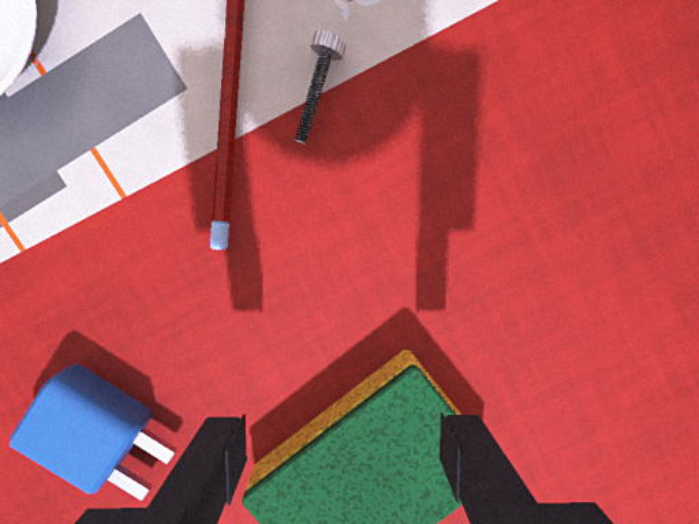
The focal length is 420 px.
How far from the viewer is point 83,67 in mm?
187

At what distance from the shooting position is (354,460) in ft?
0.59

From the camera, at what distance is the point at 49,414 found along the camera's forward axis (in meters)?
0.18

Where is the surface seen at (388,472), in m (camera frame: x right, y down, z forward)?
(0.017, 0.091, 0.181)

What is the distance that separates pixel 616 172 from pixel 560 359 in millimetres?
92

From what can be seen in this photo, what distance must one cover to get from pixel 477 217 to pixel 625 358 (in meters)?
0.10

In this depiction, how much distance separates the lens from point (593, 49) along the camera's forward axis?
0.618ft

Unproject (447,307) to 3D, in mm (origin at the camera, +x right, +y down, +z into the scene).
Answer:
(47, 22, 201)

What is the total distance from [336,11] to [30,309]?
0.20 m

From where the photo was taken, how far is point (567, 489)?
0.21 meters

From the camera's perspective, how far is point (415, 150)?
0.632 feet

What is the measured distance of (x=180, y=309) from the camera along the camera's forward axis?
19.9 cm

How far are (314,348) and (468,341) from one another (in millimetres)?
74

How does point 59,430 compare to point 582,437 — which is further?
point 582,437

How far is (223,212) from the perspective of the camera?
0.19 m

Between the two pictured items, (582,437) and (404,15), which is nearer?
(404,15)
